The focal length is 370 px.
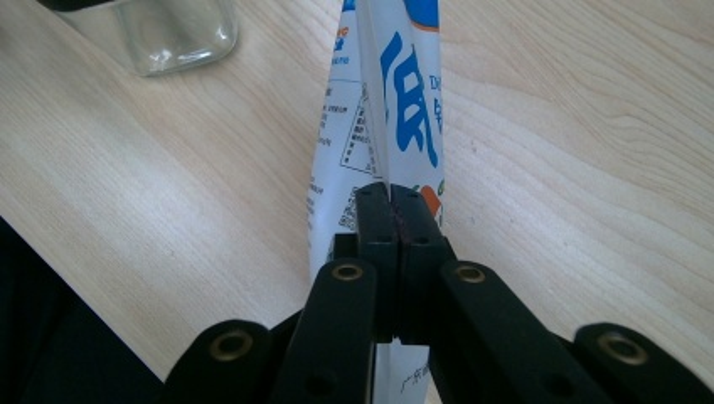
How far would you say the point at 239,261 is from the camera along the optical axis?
0.207 meters

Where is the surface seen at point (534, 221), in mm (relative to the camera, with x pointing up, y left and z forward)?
(-11, -102, 208)

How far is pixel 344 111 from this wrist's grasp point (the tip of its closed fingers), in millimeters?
50

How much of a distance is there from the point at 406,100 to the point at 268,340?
97mm

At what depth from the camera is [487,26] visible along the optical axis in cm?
22.4

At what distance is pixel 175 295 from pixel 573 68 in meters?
0.269

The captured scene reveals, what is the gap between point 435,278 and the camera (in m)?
0.077

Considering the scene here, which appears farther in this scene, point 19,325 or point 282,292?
point 19,325

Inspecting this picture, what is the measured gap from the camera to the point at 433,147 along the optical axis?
14.0 cm

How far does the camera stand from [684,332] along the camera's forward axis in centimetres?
20.0

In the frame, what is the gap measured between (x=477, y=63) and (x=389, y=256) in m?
0.183

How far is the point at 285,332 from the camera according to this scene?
0.066 m

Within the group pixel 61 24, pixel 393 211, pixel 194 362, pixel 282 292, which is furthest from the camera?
pixel 61 24

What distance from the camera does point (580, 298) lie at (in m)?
0.202

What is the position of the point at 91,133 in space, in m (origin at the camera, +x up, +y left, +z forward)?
(0.041, 0.158, 0.217)

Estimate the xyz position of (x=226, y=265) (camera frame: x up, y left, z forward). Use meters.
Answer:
(-0.036, 0.073, 0.207)

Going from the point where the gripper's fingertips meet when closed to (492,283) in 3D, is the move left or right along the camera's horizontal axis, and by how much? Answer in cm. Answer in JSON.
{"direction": "right", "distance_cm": 1.7}

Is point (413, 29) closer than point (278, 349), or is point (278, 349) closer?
point (278, 349)

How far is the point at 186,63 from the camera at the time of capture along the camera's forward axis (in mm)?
219

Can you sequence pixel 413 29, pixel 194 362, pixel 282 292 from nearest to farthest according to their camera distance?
pixel 194 362
pixel 413 29
pixel 282 292

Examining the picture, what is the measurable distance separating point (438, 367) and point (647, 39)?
0.256m

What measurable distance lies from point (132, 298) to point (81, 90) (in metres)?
0.130

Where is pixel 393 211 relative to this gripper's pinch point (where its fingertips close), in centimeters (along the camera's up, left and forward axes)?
(0.4, -0.1, -1.6)

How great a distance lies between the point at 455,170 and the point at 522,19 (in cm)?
10.6

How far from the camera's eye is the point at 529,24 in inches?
8.81

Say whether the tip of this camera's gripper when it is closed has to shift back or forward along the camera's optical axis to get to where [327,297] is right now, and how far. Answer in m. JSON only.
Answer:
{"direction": "back", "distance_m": 0.047}
